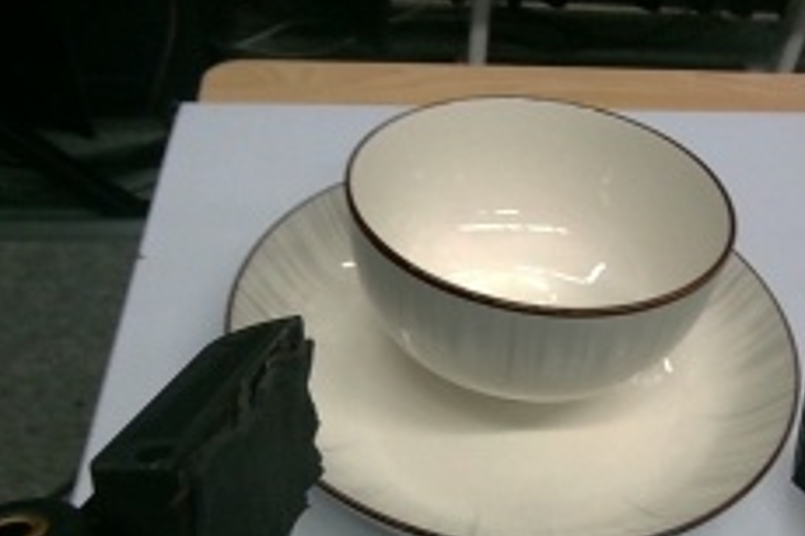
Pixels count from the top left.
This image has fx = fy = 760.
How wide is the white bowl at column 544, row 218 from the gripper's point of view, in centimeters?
roughly 11 centimeters

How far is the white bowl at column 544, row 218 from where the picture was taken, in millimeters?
Depth: 288 millimeters.

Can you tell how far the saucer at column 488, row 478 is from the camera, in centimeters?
It's 23 centimeters away.

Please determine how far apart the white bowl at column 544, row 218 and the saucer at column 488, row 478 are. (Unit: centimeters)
It's about 11 centimeters.

